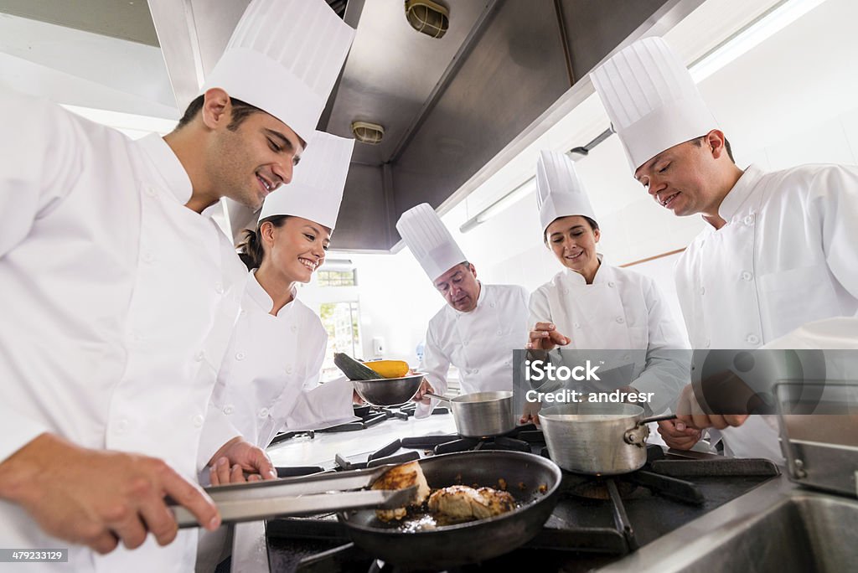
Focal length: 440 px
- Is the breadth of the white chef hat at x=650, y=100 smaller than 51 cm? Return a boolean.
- True
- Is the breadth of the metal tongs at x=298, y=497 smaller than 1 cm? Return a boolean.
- False
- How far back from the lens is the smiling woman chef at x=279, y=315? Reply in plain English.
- From where the picture was taken, the smiling woman chef at x=279, y=315 is about 117.9 cm away.
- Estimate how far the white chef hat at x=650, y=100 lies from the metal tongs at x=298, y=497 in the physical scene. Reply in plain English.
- The actual distance between the metal tongs at x=298, y=497 and the white chef hat at x=650, y=100 is close to 98.5 cm.
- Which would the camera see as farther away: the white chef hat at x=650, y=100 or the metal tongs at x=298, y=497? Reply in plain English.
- Checking the white chef hat at x=650, y=100 against the metal tongs at x=298, y=497, the farther from the camera turns out to be the white chef hat.
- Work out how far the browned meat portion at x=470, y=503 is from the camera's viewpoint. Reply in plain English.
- The browned meat portion at x=470, y=503 sits 52.8 cm from the camera.
